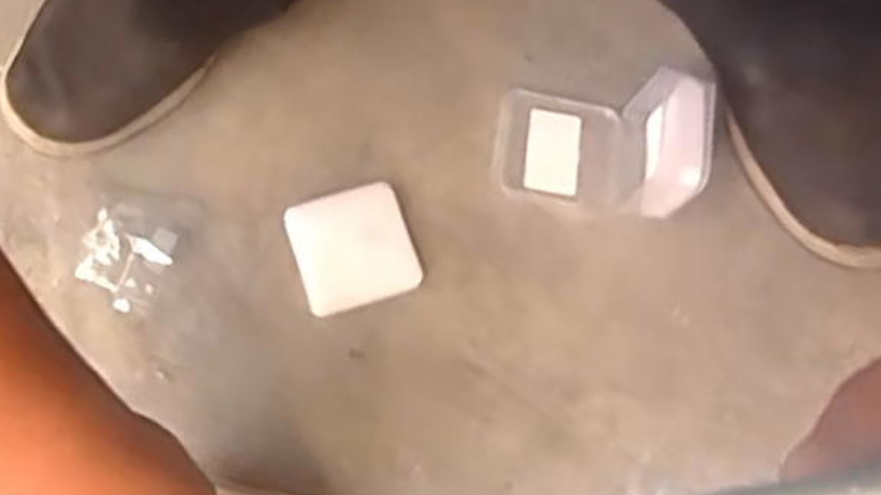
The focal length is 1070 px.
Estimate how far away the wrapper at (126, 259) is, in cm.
58.5
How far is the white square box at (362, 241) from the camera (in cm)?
58.4
